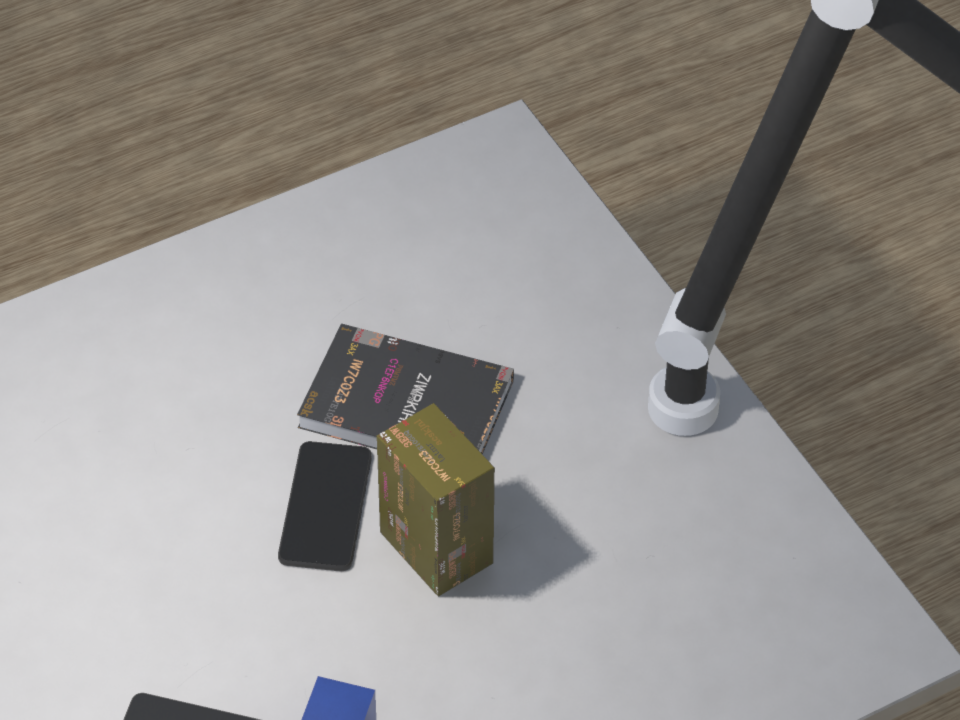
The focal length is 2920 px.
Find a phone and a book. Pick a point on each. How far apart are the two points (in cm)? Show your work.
Phone: pixel (325, 506), depth ≈ 284.1 cm
Book: pixel (398, 386), depth ≈ 292.1 cm
Offset in the image plane ≈ 13.5 cm
Depth offset = 292.1 - 284.1 = 8.0 cm
Total distance = √(offset in the image plane² + depth offset²) = √(13.5² + 8.0²) = 15.7 cm
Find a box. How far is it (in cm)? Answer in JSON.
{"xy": [436, 499], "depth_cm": 266.7}
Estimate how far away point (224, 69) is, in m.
4.20
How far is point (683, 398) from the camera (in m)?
2.88
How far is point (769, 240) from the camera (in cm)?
399.7
